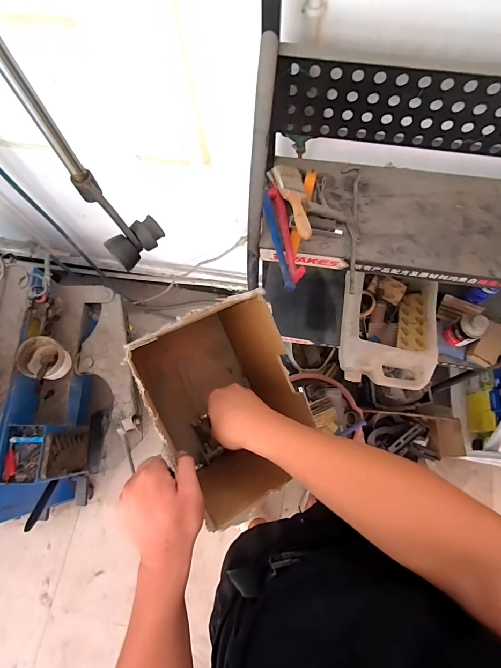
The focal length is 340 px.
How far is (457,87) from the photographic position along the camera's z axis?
1.564 feet

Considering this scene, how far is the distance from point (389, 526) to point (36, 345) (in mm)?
1015

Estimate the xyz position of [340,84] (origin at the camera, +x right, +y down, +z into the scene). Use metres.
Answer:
(0.135, -0.373, 0.501)

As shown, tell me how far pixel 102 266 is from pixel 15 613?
126.0 centimetres

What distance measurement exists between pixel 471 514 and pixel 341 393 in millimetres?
767

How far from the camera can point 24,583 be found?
1172 mm

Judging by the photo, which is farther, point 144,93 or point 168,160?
point 168,160

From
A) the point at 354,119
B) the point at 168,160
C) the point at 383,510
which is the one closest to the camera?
the point at 383,510

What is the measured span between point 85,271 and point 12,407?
701 mm

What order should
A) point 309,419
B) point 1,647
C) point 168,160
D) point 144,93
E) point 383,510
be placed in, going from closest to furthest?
1. point 383,510
2. point 309,419
3. point 144,93
4. point 168,160
5. point 1,647

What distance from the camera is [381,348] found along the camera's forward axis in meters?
0.77

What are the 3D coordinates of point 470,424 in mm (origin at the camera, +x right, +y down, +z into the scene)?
(770, 317, 1176)

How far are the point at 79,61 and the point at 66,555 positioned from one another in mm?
1480

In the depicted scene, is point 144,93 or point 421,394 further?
point 421,394

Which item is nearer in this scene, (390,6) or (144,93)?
(390,6)

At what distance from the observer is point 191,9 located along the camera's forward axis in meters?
0.57

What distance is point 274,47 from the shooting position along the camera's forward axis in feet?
1.51

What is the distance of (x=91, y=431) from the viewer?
3.597 ft

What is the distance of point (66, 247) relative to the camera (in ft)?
4.40

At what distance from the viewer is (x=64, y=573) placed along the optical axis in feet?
3.96

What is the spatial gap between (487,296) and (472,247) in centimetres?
30.4

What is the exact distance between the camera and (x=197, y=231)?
1.21 m

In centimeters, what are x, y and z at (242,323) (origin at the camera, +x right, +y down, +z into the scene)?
(-1.3, -1.7, 53.5)
